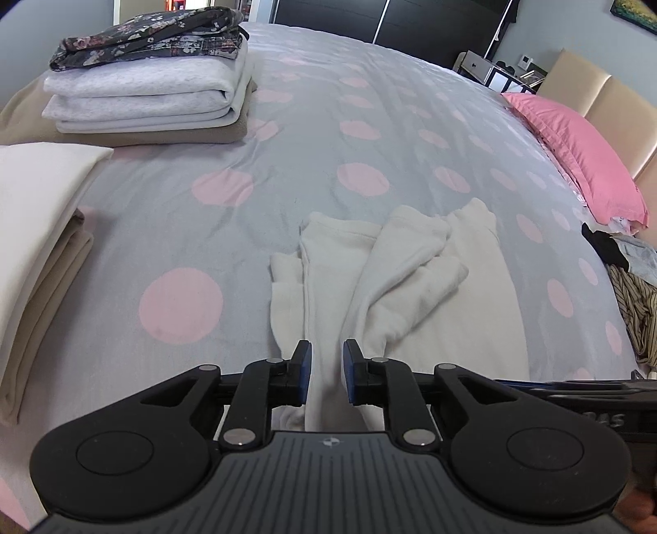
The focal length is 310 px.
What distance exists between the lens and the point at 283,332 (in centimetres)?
21.1

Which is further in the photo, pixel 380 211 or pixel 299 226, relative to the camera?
pixel 380 211

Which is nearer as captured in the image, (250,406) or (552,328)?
(250,406)

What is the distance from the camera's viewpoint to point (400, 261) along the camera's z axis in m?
0.231

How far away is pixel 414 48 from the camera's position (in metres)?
1.906

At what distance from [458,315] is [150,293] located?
0.265 metres

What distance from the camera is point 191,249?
27.1 centimetres

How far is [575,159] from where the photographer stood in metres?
0.786

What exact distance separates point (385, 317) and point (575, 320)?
387 millimetres

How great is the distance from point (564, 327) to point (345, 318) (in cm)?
36.5

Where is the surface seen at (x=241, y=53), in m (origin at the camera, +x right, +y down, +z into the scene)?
(-0.132, -0.329, 0.355)

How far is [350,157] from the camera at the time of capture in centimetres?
43.2

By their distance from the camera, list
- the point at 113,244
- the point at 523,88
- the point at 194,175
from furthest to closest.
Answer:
the point at 523,88
the point at 194,175
the point at 113,244

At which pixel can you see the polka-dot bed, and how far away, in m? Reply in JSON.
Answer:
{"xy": [329, 136], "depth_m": 0.456}

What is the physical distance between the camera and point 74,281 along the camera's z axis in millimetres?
217

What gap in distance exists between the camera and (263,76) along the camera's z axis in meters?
0.583

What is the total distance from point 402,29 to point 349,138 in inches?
87.40

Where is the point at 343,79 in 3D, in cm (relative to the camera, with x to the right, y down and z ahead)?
(3.2, -49.8, 67.2)
